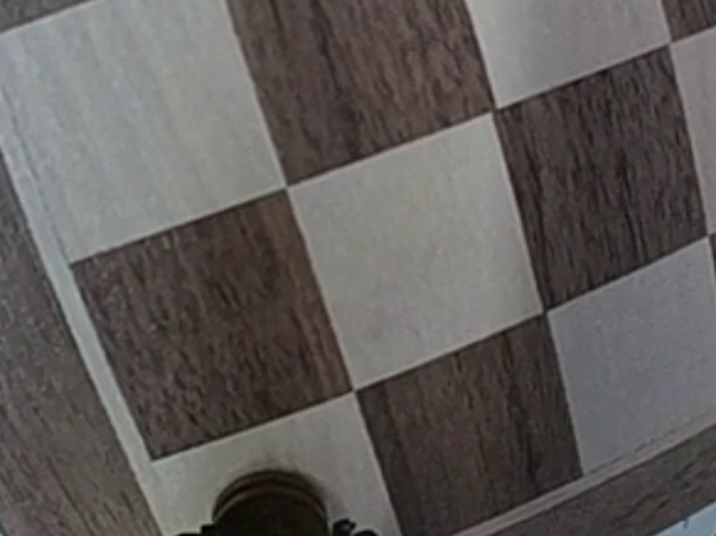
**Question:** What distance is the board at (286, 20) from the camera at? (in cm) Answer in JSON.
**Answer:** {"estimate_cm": 10.1}

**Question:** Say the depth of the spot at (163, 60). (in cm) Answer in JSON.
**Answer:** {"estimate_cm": 9.9}

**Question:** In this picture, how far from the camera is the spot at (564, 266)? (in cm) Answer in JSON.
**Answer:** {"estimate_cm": 12.0}

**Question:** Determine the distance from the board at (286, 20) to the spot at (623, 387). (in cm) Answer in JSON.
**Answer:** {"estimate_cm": 7.6}

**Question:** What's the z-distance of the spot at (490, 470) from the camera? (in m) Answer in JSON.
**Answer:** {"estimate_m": 0.126}

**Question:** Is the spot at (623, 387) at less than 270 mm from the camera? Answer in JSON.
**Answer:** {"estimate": true}

